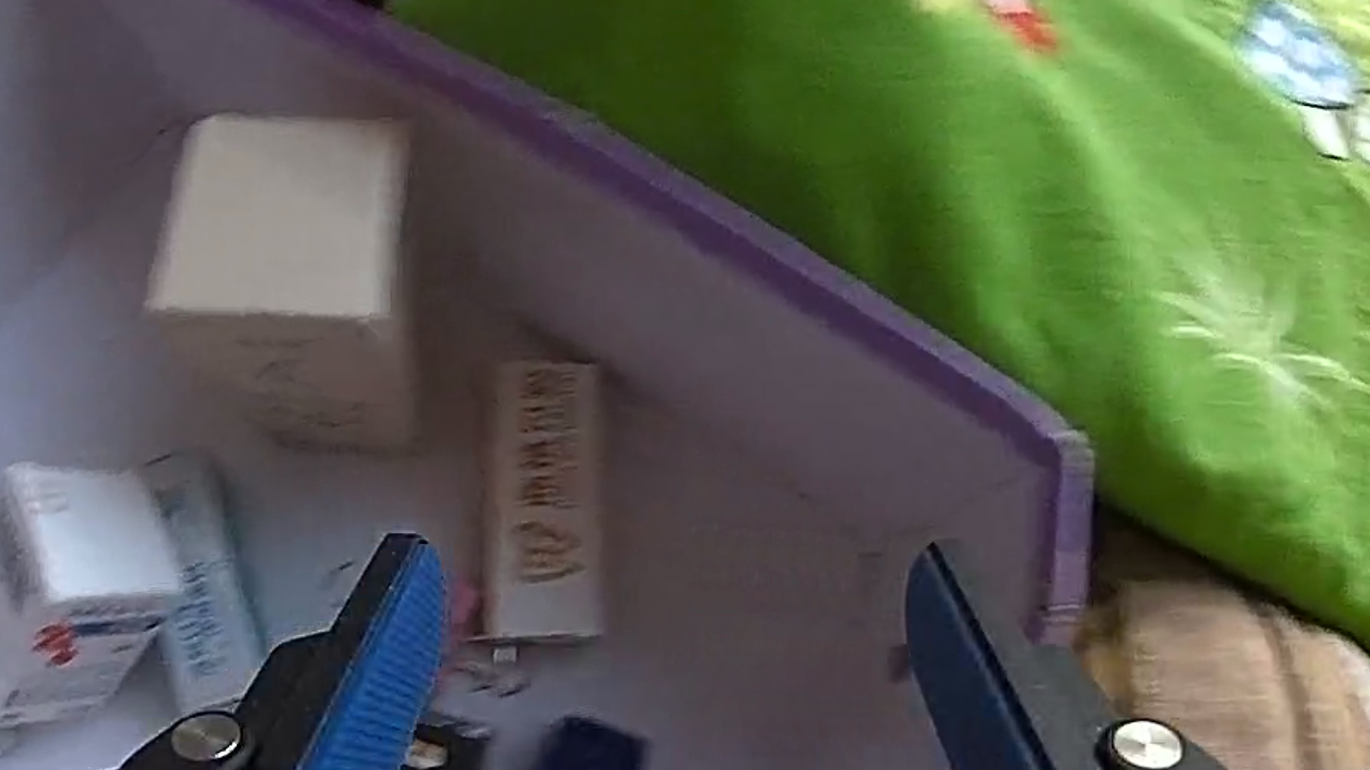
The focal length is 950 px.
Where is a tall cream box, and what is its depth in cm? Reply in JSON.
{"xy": [546, 504], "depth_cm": 25.4}
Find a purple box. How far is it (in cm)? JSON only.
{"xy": [535, 143], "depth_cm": 19.3}
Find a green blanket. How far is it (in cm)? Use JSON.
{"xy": [997, 105], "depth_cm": 18.7}
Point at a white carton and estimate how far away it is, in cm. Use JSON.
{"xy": [289, 289], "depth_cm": 18.6}
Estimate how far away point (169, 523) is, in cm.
22.4
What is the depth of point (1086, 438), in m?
0.174
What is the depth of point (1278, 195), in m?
0.211
